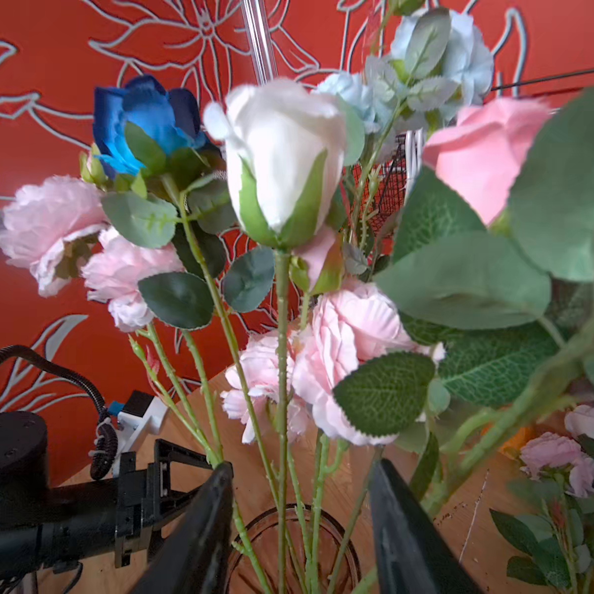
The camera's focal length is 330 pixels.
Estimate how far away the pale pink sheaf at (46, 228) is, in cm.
19.4
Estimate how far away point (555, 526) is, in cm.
36.4
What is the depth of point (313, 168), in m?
0.119
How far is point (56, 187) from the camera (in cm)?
20.0
